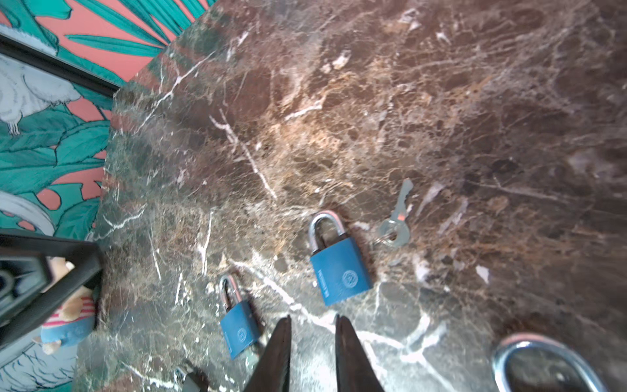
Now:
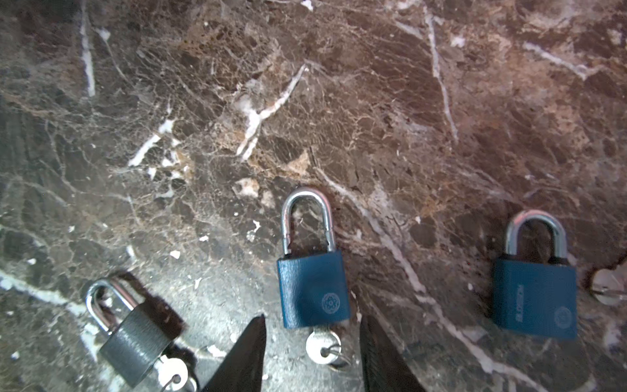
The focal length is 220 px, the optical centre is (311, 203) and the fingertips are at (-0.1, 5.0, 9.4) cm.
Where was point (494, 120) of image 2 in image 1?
[288, 171]
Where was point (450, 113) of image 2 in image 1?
[268, 186]
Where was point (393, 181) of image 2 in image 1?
[258, 243]
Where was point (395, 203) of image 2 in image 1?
[263, 255]
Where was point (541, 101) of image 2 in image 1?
[305, 140]
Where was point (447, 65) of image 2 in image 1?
[258, 162]
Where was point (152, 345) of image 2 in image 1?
out of view
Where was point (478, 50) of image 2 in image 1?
[268, 141]
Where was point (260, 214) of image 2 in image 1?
[217, 299]
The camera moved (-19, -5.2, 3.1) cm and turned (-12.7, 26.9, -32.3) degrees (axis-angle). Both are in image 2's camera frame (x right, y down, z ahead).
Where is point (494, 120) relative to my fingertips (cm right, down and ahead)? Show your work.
Match in image 1: (288, 171)
Lens distortion: small
Without the rotation = (288, 171) rotated by (12.7, -26.9, 32.3) degrees = (213, 69)
Parallax in x = 213 - 494 = -281 px
Pixels from centre = 213 - 311 = -98 px
Depth = (focal length * move right - pixels from centre * move ahead) / parallax = (220 * (-19) - (-98) * 3.1) / (-281) = (-4180 - (-303.8)) / (-281) = -3876.2 / (-281) = 13.8 cm
Right of the camera: about 11.5 cm
Down from the camera: about -4.9 cm
Offset = (right, down, depth) - fingertips = (11.5, -4.9, 13.8) - (-0.1, 5.0, 9.4) = (11.6, -9.9, 4.4) cm
Between the fingers? no
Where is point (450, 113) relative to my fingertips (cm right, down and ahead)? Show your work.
Match in image 1: (268, 186)
Lens distortion: small
Without the rotation = (268, 186) rotated by (12.7, -26.9, 32.3) degrees = (178, 66)
Parallax in x = 178 - 450 = -272 px
Pixels from centre = 178 - 311 = -133 px
Depth = (focal length * move right - pixels from centre * move ahead) / parallax = (220 * (-19) - (-133) * 3.1) / (-272) = (-4180 - (-412.3)) / (-272) = -3767.7 / (-272) = 13.9 cm
Right of the camera: about 8.8 cm
Down from the camera: about -5.3 cm
Offset = (right, down, depth) - fingertips = (8.8, -5.3, 13.9) - (-0.1, 5.0, 9.4) = (8.9, -10.3, 4.5) cm
Between the fingers? no
